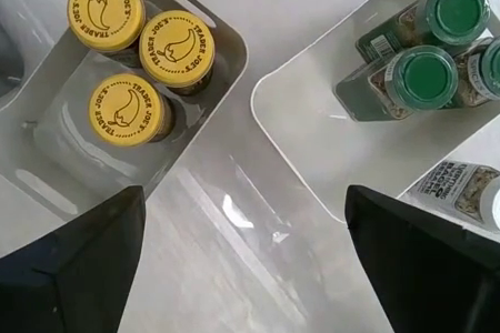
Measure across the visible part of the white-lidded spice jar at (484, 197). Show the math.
True size ≈ 4.4 cm
Edges: (477, 224), (493, 169)
Apparent size = √((493 - 477)² + (224 - 169)²) = 57 px
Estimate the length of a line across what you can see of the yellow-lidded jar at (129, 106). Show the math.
True size ≈ 4.9 cm
Edges: (122, 73), (137, 145)
Apparent size = √((137 - 122)² + (145 - 73)²) = 74 px
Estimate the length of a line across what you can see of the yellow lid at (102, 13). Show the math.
True size ≈ 4.9 cm
Edges: (68, 13), (143, 13)
Apparent size = 143 - 68 = 75 px
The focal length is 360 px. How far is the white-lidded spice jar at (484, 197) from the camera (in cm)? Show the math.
Distance from the camera = focal length · true size / apparent size = 360 · 4.4 / 57 = 27.8 cm
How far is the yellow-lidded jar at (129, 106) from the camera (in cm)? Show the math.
Distance from the camera = focal length · true size / apparent size = 360 · 4.9 / 74 = 23.8 cm
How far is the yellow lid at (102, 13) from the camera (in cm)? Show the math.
Distance from the camera = focal length · true size / apparent size = 360 · 4.9 / 75 = 23.5 cm
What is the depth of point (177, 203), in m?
0.353
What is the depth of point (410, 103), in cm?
24.5
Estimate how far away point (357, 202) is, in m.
0.100
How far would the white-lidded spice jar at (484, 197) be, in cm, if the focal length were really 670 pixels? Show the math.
Distance from the camera = focal length · true size / apparent size = 670 · 4.4 / 57 = 51.7 cm
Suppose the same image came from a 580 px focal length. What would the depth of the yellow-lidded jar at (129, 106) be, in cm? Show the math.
Distance from the camera = focal length · true size / apparent size = 580 · 4.9 / 74 = 38.4 cm
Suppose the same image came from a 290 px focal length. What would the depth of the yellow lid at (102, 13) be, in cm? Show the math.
Distance from the camera = focal length · true size / apparent size = 290 · 4.9 / 75 = 18.9 cm
